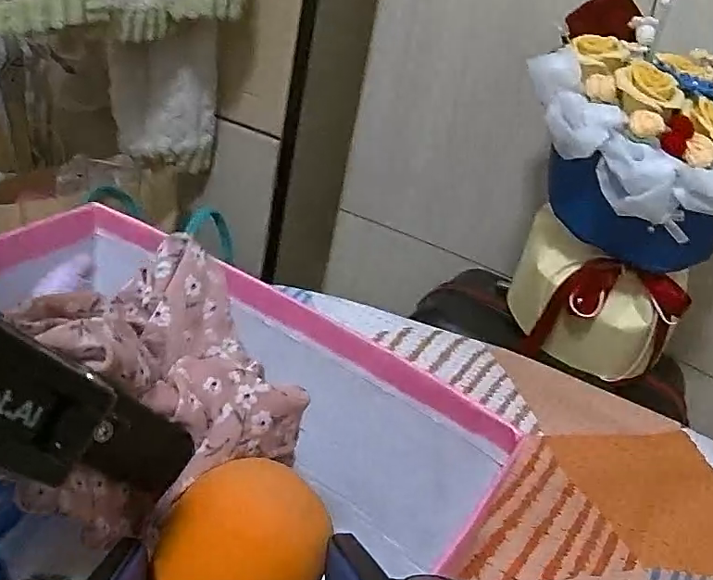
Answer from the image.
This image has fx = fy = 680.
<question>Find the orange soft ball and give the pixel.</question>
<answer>240,564</answer>
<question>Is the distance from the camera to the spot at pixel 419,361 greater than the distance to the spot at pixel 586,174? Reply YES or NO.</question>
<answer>NO</answer>
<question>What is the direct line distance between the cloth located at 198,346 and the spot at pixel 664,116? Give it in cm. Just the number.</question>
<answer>53.4</answer>
